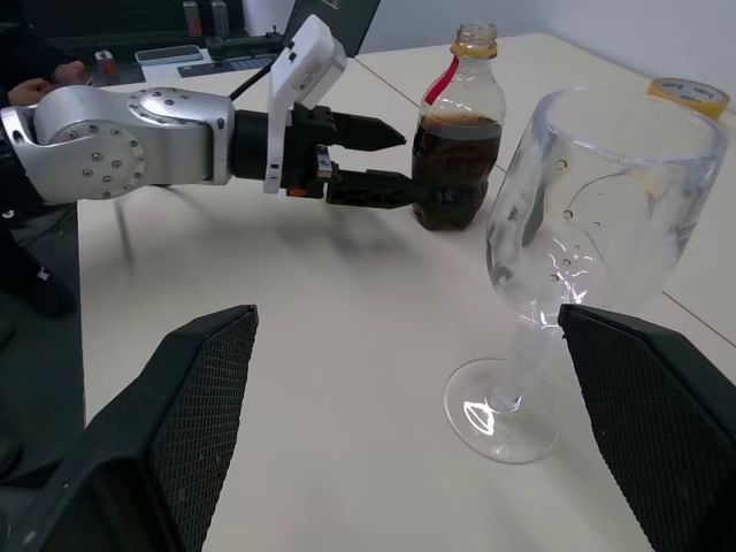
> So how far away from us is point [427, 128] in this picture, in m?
Estimated at 0.336 m.
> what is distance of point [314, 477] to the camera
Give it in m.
0.235 m from the camera.
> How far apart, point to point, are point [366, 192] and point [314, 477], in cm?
roughly 19.5 cm
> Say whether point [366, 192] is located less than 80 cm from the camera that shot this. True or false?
True
